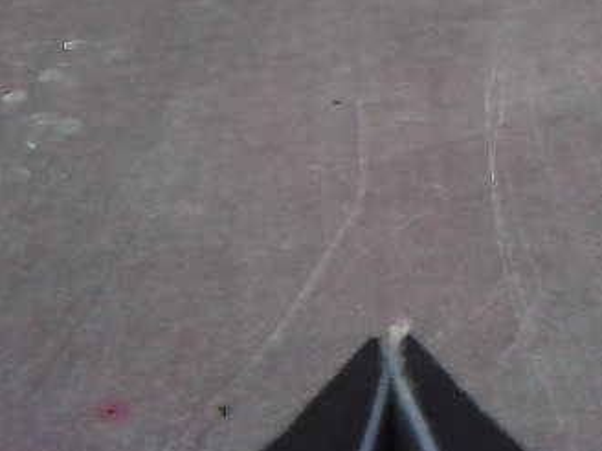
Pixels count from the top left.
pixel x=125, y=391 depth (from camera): 0.304 m.
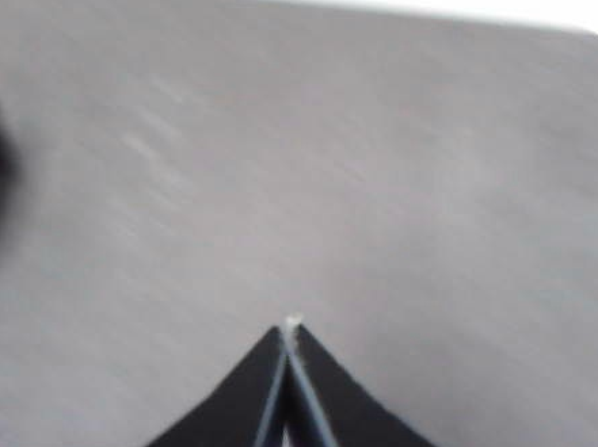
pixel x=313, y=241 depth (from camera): 0.505 m.
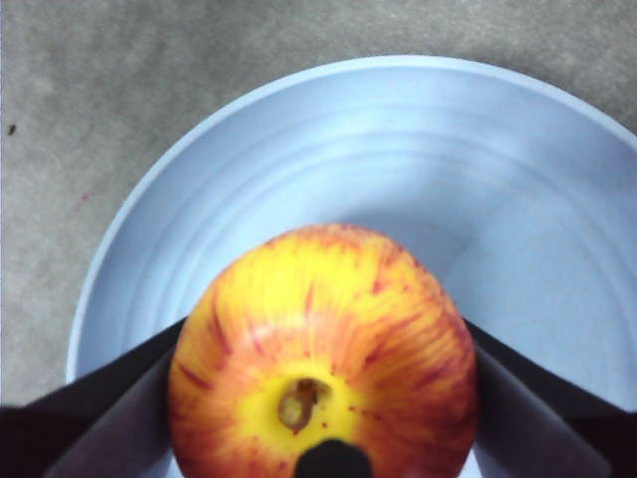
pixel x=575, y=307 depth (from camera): 0.147 m.
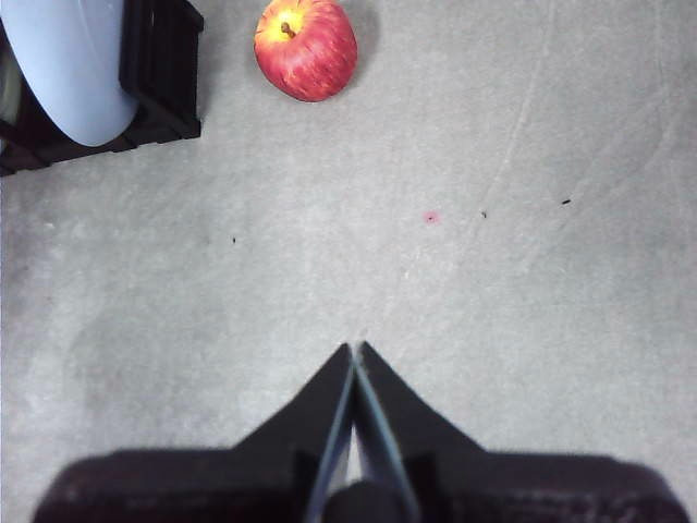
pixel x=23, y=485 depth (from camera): 0.413 m.
